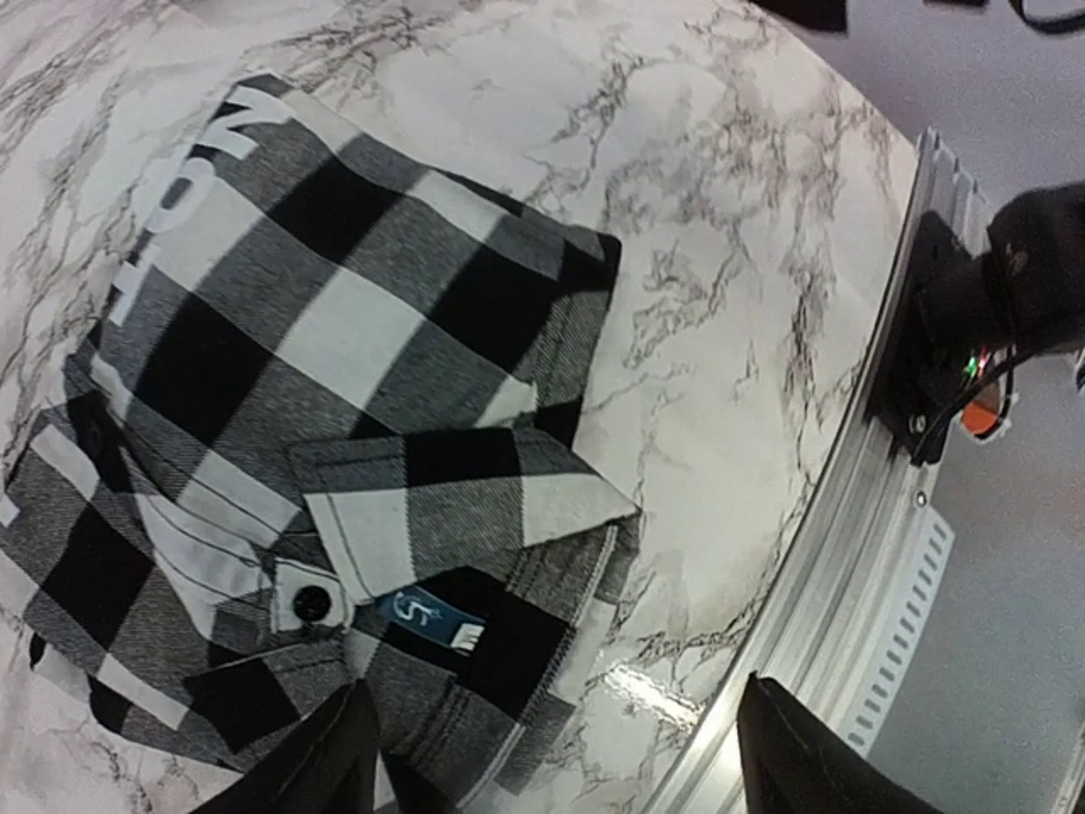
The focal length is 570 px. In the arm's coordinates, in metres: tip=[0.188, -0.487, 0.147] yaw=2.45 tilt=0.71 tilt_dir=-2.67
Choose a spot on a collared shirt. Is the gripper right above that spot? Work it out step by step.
Collared shirt: pixel (299, 479)
Spot straight below the gripper: (467, 634)
Offset right in the picture ≈ -0.055 m
Offset up in the picture ≈ 0.049 m
Picture right, in the arm's axes = (cos(yaw), sin(yaw)) = (cos(2.45), sin(2.45)) = (-0.770, 0.638)
Picture up, in the arm's axes = (-sin(yaw), cos(yaw)) = (-0.638, -0.770)
Move = offset right × picture right + offset up × picture up = -0.055 × (-0.770, 0.638) + 0.049 × (-0.638, -0.770) = (0.011, -0.073) m
Goal = tip + move = (0.188, -0.487) + (0.011, -0.073) = (0.199, -0.560) m
Length of the move = √(0.011² + (-0.073)²) = 0.074 m
Lined up (within 0.02 m)? 0.074 ≥ 0.02, so no
